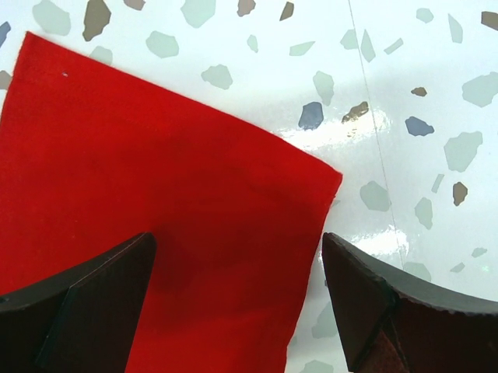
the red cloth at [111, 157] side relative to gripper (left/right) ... left
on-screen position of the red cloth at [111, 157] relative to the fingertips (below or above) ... above
